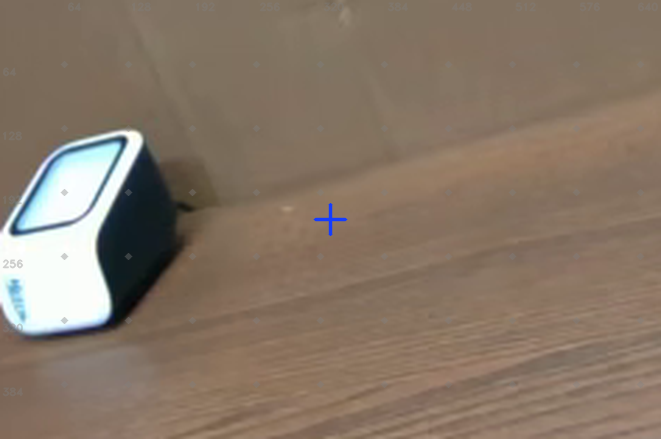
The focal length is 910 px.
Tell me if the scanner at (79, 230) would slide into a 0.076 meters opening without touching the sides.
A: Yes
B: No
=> B
